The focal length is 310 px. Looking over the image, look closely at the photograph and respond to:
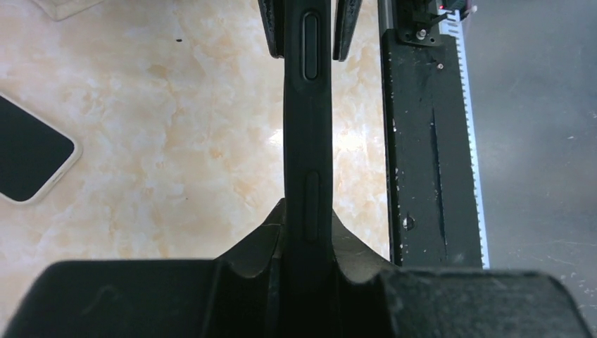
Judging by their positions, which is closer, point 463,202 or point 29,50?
point 29,50

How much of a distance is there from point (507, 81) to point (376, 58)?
0.723 ft

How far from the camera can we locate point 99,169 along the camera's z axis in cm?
30.2

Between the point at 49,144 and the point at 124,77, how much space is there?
0.098m

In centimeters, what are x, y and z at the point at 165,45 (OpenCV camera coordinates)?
(-15.7, -14.1, 34.5)

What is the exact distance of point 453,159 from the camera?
0.409 m

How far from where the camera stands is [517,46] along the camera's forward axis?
48.6 centimetres

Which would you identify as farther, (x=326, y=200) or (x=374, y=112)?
(x=374, y=112)

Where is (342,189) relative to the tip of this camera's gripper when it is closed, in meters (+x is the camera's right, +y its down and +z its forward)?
(0.047, 0.005, 0.217)

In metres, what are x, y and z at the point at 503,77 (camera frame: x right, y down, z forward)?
(0.309, -0.142, 0.465)

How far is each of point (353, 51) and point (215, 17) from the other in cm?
18.1

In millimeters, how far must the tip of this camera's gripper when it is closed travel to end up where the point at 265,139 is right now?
215

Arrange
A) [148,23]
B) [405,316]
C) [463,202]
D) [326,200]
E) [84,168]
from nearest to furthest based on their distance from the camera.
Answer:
[405,316], [326,200], [84,168], [148,23], [463,202]

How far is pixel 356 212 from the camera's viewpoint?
36.5 cm

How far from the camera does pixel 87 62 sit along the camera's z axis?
1.047ft

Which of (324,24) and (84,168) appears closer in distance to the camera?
(324,24)

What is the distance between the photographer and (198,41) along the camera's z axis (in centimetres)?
35.6

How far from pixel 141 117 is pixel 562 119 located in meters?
0.606

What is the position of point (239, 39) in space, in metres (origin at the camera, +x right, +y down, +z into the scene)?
(-0.079, -0.158, 0.370)

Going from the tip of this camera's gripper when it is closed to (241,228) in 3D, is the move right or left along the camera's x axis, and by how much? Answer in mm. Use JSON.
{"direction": "left", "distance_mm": 66}

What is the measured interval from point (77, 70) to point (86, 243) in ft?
0.586

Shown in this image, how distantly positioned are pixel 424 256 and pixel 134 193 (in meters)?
0.336

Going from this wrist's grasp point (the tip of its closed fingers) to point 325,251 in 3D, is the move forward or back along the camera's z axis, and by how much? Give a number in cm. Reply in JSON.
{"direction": "back", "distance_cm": 7.3}

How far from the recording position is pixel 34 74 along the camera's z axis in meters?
0.304

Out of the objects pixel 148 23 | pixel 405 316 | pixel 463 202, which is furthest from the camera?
pixel 463 202

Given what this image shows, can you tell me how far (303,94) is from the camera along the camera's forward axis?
74mm

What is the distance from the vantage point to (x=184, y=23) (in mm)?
356
